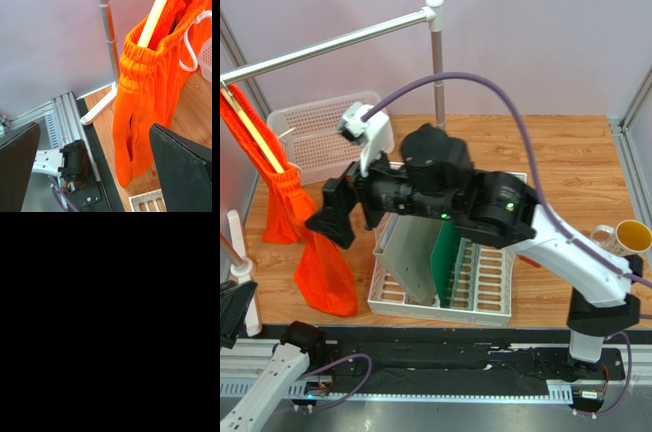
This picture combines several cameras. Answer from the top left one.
### State whether the shorts near (142, 97) appears left or right of the gripper.
Right.

### how far forward along the gripper's pointing direction is the shorts near (142, 97) relative to the finger tips
6.5 cm.

